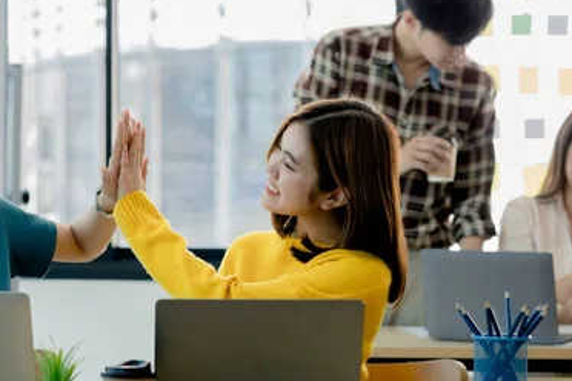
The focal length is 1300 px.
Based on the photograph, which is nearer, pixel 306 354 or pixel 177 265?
pixel 306 354

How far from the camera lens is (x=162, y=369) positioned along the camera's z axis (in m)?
1.69

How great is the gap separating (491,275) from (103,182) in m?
1.02

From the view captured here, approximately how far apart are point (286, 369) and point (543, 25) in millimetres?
3033

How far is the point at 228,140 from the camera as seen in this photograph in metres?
4.68

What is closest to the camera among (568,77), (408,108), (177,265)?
(177,265)

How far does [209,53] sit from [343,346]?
3071 mm

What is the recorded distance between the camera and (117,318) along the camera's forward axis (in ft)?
15.1

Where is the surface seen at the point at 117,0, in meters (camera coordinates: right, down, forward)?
(-0.61, -0.69, 4.65)

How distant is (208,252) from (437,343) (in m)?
1.75

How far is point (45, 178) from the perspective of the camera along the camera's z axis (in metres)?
4.70

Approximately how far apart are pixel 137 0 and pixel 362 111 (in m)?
2.64

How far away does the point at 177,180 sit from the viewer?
4679mm

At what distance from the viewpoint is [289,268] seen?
2.25 meters

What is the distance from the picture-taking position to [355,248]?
2143 millimetres

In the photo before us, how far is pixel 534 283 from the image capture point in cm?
290

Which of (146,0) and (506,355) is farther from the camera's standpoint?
(146,0)

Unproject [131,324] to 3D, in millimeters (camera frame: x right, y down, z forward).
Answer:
(-547, 476, 4585)

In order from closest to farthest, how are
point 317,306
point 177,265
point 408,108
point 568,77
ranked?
point 317,306 → point 177,265 → point 408,108 → point 568,77

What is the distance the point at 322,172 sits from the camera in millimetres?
2171

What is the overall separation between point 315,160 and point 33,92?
8.99 ft

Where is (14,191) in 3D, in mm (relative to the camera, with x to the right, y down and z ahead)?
(-876, 3, 4160)

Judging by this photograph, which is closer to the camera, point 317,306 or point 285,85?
point 317,306
